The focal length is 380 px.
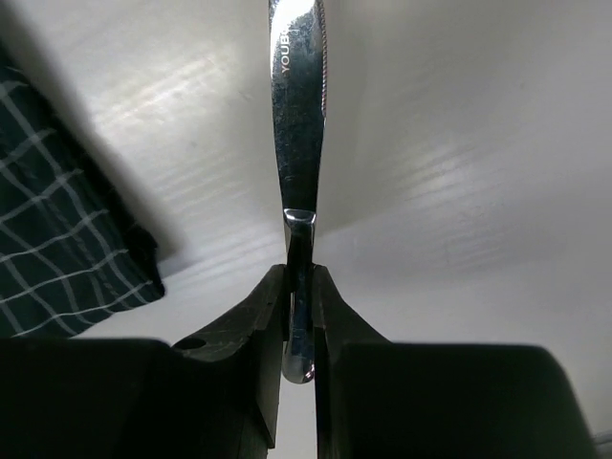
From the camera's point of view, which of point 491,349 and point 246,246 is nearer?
point 491,349

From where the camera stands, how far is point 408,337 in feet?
0.626

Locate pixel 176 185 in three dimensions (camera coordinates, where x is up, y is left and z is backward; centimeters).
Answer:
(1.6, 5.5, -14.9)

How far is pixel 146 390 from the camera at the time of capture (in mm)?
36

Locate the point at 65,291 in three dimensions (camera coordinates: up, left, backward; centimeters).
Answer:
(-2.7, 10.6, -15.8)

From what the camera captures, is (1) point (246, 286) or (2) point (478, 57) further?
(1) point (246, 286)

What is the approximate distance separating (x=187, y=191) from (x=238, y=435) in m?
0.105

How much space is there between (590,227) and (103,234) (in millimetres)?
202

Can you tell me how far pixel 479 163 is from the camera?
0.484 feet

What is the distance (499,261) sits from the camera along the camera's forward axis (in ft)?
0.557

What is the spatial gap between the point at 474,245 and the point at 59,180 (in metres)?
0.168

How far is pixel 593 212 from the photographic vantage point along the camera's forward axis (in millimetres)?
159

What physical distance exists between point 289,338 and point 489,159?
0.103m

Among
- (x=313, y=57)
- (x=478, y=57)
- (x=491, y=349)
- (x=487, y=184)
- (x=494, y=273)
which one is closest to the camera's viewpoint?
(x=491, y=349)

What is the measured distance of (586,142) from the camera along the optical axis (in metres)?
0.144

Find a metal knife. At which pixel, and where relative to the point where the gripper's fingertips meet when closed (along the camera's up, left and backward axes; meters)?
(298, 114), offset (0.051, -0.001, 0.043)

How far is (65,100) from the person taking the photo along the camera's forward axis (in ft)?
0.435

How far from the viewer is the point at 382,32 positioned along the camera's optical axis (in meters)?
0.125
